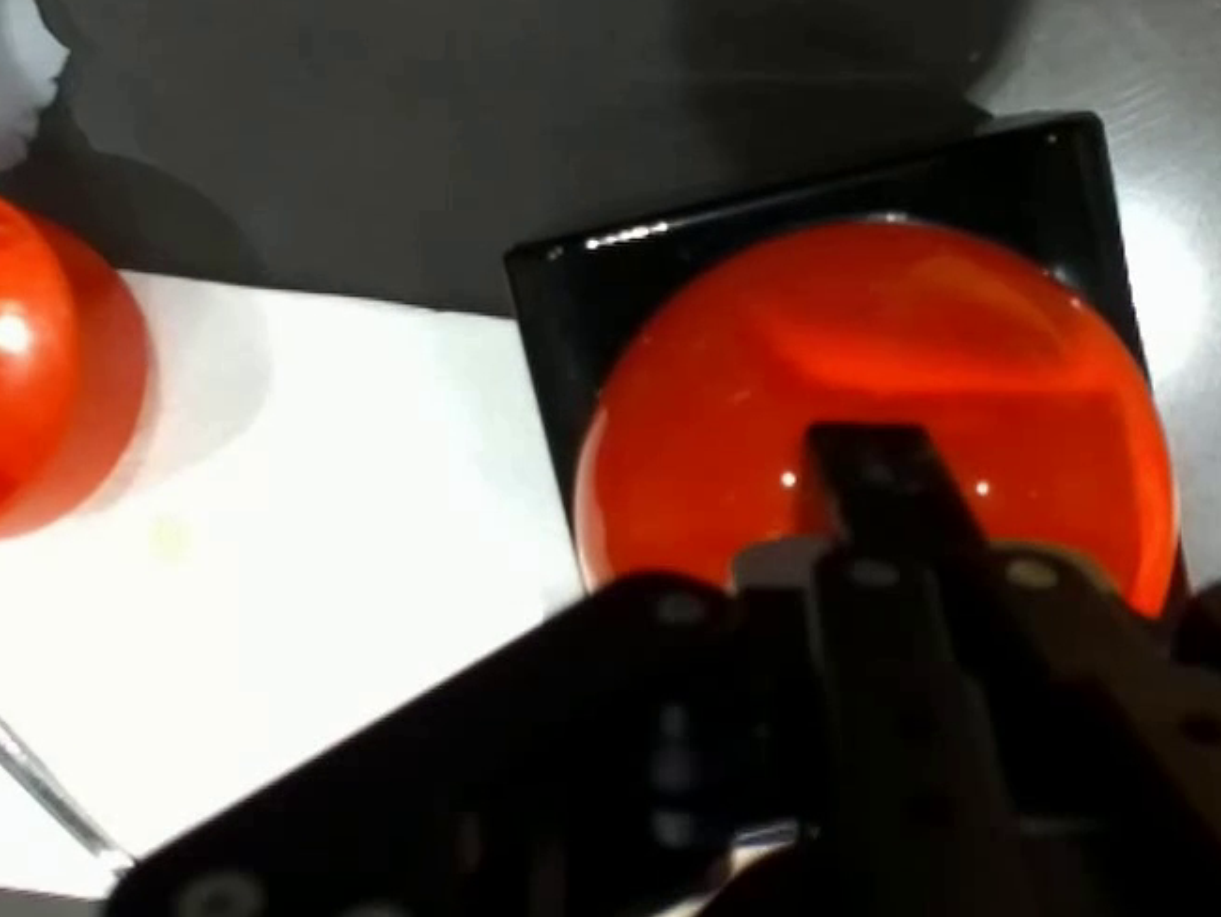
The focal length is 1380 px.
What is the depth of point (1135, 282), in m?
0.284
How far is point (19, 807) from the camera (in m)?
0.325
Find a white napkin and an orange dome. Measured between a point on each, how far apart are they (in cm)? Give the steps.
White napkin: at (316, 547), depth ≈ 30.6 cm
Orange dome: at (876, 322), depth ≈ 19.2 cm
Gap across the image ≈ 11.4 cm
Depth gap = 30.6 - 19.2 = 11.4 cm
Straight-line distance = √(gap across the image² + depth gap²) = √(11.4² + 11.4²) = 16.1 cm
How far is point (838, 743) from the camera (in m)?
0.095
